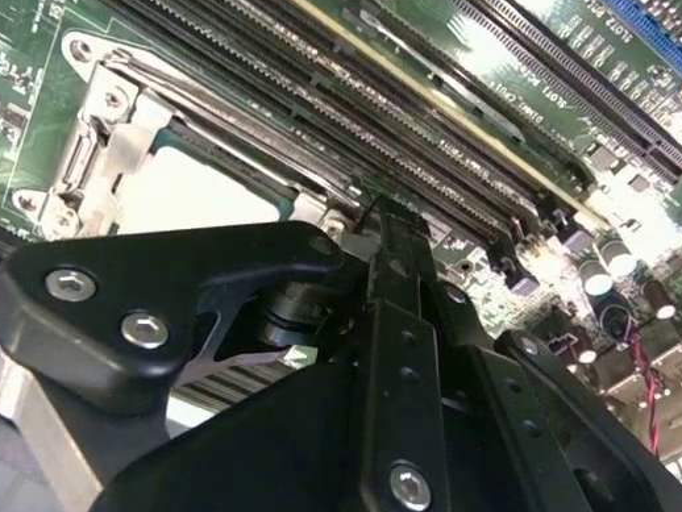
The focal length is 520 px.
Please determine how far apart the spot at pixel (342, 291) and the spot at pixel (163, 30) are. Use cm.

The distance from the spot at pixel (342, 291) to the spot at pixel (163, 30) is 8.0 centimetres.

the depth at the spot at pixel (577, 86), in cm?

The spot at pixel (577, 86) appears at a camera distance of 12.5 centimetres.

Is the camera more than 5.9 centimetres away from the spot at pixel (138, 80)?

yes

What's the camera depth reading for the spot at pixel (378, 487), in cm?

The camera's distance to the spot at pixel (378, 487) comes out to 6.2 centimetres.

